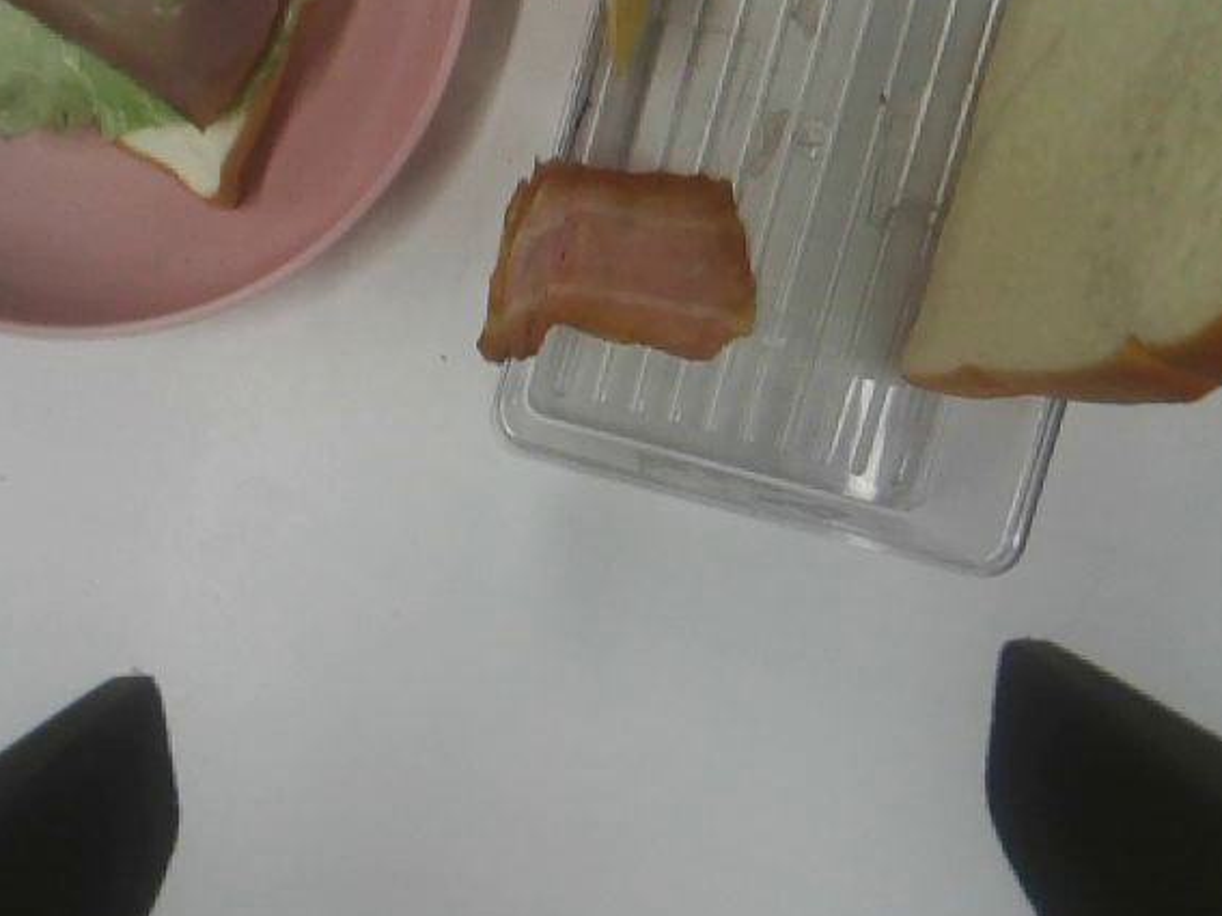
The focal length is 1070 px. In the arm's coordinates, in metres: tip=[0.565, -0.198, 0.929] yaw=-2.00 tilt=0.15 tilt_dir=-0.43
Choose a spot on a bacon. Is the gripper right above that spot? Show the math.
Bacon: pixel (623, 257)
Going straight down, the gripper lands at: (550, 423)
Error right in the picture ≈ 0.019 m
Error up in the picture ≈ 0.047 m
Picture right, in the arm's axes = (cos(yaw), sin(yaw)) = (cos(-2.00), sin(-2.00)) = (-0.416, -0.909)
Picture up, in the arm's axes = (-sin(yaw), cos(yaw)) = (0.909, -0.416)
Move = error right × picture right + error up × picture up = 0.019 × (-0.416, -0.909) + 0.047 × (0.909, -0.416) = (0.035, -0.037) m
New position = tip + move = (0.565, -0.198) + (0.035, -0.037) = (0.600, -0.235) m
Distance to move = √(0.035² + (-0.037)²) = 0.051 m
Lined up (within 0.02 m)? 0.051 ≥ 0.02, so no
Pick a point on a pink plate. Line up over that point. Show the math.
Pink plate: pixel (44, 233)
Going straight down, the gripper lands at: (550, 423)
Error right in the picture ≈ -0.137 m
Error up in the picture ≈ 0.051 m
Picture right, in the arm's axes = (cos(yaw), sin(yaw)) = (cos(-2.00), sin(-2.00)) = (-0.416, -0.909)
Picture up, in the arm's axes = (-sin(yaw), cos(yaw)) = (0.909, -0.416)
Move = error right × picture right + error up × picture up = -0.137 × (-0.416, -0.909) + 0.051 × (0.909, -0.416) = (0.103, 0.103) m
New position = tip + move = (0.565, -0.198) + (0.103, 0.103) = (0.668, -0.095) m
Distance to move = √(0.103² + 0.103²) = 0.146 m
Lined up to begin with (within 0.02 m)? 0.146 ≥ 0.02, so no
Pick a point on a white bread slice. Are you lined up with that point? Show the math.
White bread slice: pixel (1093, 266)
Going straight down, the gripper lands at: (550, 423)
Error right in the picture ≈ 0.109 m
Error up in the picture ≈ 0.048 m
Picture right, in the arm's axes = (cos(yaw), sin(yaw)) = (cos(-2.00), sin(-2.00)) = (-0.416, -0.909)
Picture up, in the arm's axes = (-sin(yaw), cos(yaw)) = (0.909, -0.416)
Move = error right × picture right + error up × picture up = 0.109 × (-0.416, -0.909) + 0.048 × (0.909, -0.416) = (-0.002, -0.119) m
New position = tip + move = (0.565, -0.198) + (-0.002, -0.119) = (0.563, -0.317) m
Distance to move = √((-0.002)² + (-0.119)²) = 0.119 m
Lined up (within 0.02 m)? 0.119 ≥ 0.02, so no
